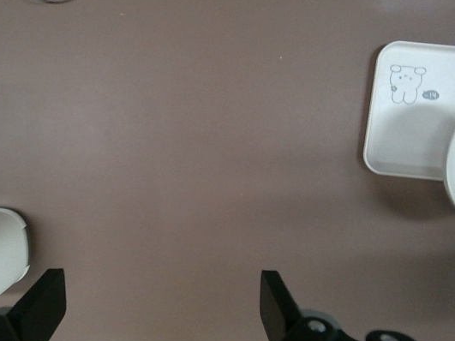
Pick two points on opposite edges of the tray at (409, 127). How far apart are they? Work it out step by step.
Physical size ≈ 22.5 cm
Edges: (405, 176), (419, 43)
Size in pixels = √((419 - 405)² + (176 - 43)²) = 134 px
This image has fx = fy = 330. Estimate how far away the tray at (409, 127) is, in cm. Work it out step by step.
Depth = focal length × physical size / size in pixels = 330 × 22.5 / 134 = 55.4 cm
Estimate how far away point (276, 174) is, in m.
0.574
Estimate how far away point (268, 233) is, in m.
0.583
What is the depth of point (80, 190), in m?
0.581
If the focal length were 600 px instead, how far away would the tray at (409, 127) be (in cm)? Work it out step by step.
Depth = focal length × physical size / size in pixels = 600 × 22.5 / 134 = 100.7 cm
